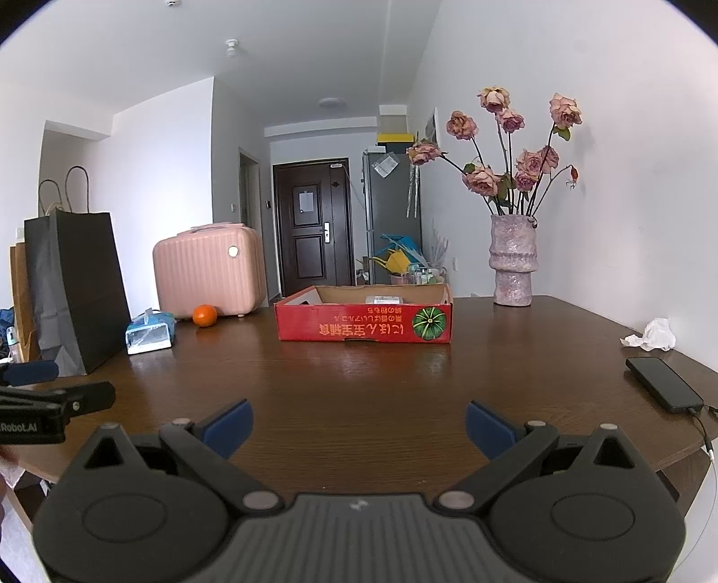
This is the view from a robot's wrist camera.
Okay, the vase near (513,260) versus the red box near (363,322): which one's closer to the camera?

the red box

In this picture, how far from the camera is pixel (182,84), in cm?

roughly 236.0 cm

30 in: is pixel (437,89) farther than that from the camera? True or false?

true

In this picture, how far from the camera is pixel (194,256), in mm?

roughly 793 mm

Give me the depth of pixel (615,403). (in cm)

roughly 31.6 cm

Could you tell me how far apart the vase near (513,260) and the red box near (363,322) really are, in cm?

roughly 46.3 cm

